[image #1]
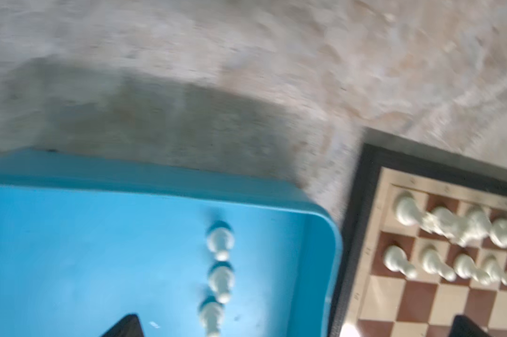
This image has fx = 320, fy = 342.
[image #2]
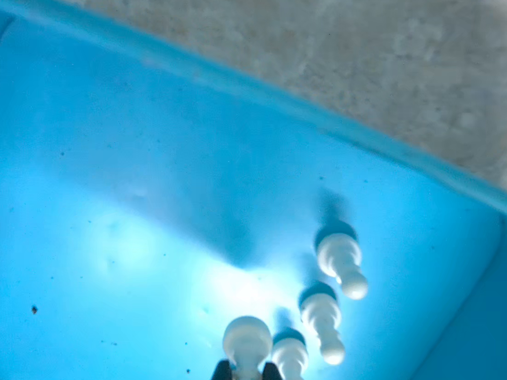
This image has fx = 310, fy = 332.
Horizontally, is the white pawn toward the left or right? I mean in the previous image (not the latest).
Right.
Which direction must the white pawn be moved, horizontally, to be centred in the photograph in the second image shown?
Left.
